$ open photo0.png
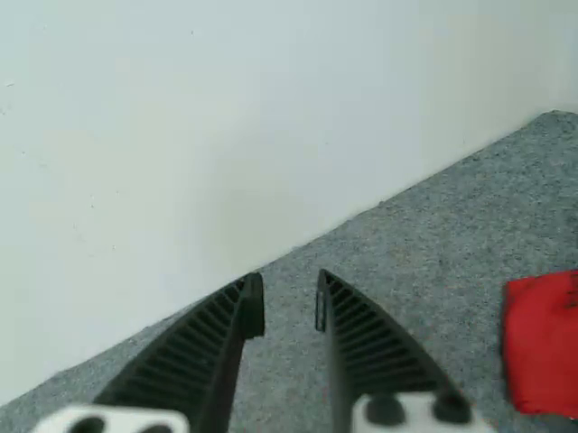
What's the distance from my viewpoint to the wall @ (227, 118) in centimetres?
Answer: 41.0
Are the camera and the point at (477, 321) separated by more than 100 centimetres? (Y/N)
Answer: N
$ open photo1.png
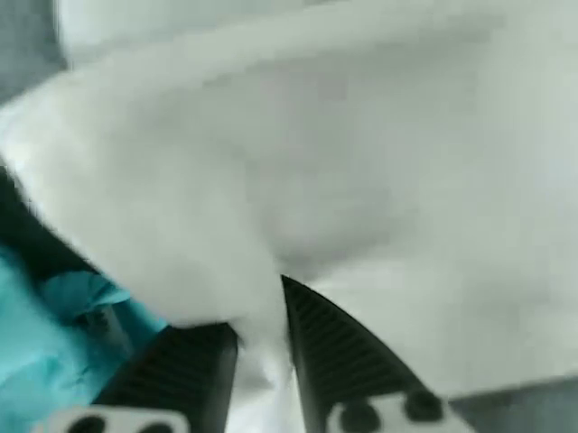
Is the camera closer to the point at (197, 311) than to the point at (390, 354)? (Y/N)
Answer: N
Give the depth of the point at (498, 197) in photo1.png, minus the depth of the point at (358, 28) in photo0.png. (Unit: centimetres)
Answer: -27.6
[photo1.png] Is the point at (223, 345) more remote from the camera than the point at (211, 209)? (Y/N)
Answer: N
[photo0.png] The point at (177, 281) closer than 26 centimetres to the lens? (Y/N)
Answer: N
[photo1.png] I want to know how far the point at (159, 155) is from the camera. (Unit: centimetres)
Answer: 13.9
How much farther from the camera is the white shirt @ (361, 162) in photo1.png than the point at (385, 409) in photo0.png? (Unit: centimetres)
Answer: 7.3
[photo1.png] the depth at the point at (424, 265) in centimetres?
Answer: 16.4
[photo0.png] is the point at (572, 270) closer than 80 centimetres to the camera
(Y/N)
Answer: Y
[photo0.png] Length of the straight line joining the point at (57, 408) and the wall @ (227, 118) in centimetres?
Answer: 36.2
